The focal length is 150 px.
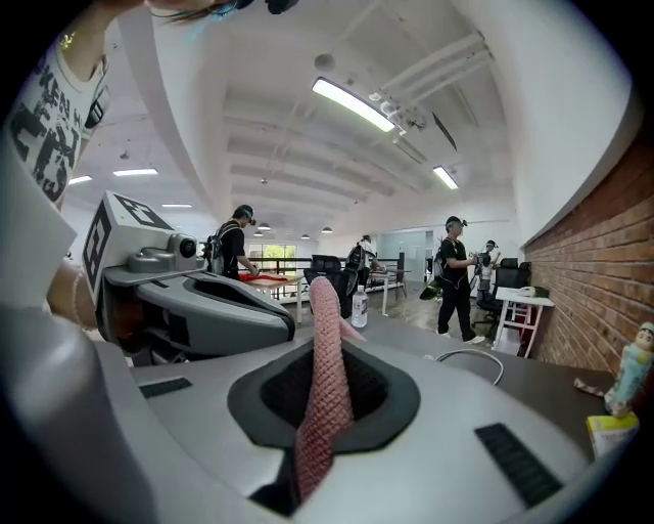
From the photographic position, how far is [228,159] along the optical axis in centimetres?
305.3

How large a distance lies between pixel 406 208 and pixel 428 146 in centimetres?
337.3

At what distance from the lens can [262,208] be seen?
17.213 feet

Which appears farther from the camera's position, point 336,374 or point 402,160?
point 402,160

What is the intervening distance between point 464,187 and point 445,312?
13.470 ft

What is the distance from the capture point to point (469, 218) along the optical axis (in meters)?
3.380

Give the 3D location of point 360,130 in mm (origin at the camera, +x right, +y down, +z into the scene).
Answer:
(602, -2448, 2388)

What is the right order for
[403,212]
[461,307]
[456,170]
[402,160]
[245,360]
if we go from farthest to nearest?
[403,212] > [402,160] > [456,170] > [461,307] > [245,360]

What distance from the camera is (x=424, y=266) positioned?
5.197m

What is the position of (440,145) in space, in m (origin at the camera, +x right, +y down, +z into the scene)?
(1.904, -1.925, 1.902)

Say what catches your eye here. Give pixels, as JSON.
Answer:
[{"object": "pink knitted cloth", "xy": [321, 408]}]

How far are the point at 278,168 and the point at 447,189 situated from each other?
516.5 centimetres

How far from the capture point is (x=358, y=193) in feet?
18.252

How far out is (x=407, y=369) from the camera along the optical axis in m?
0.052

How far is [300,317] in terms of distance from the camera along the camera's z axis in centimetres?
246.2

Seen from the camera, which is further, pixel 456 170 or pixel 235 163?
pixel 235 163

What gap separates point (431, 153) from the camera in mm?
2160

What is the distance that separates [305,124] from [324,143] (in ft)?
2.086
